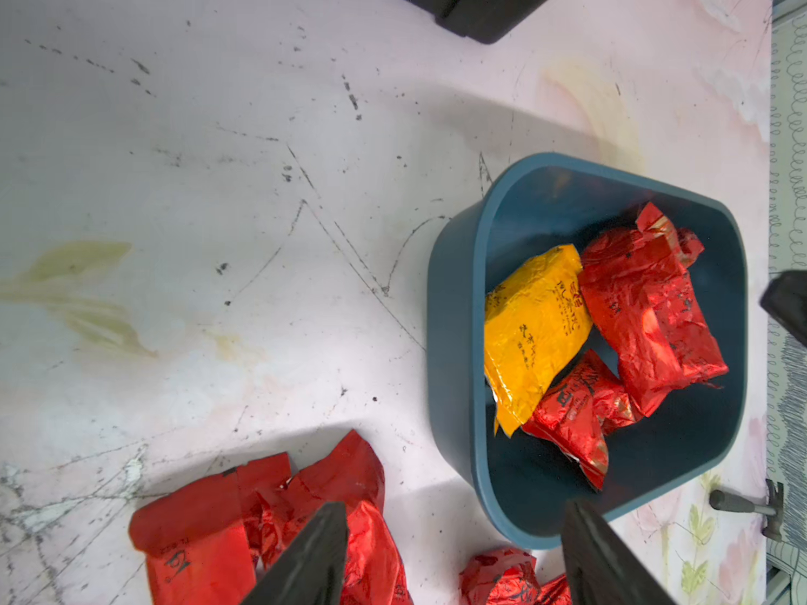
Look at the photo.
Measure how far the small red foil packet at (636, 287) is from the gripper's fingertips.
Approximately 17.3 cm.
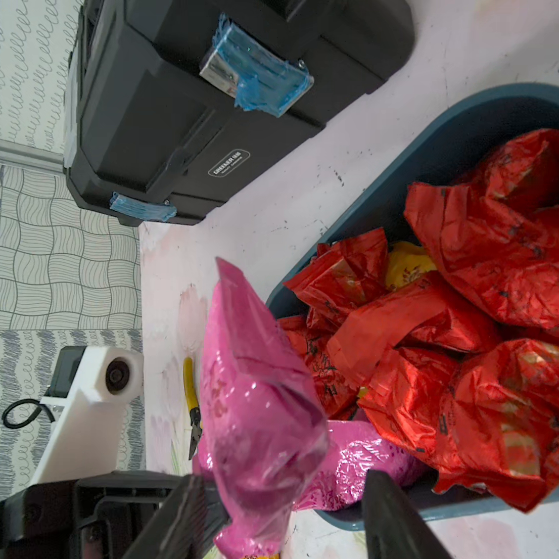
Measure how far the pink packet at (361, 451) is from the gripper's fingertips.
Approximately 14.3 cm.
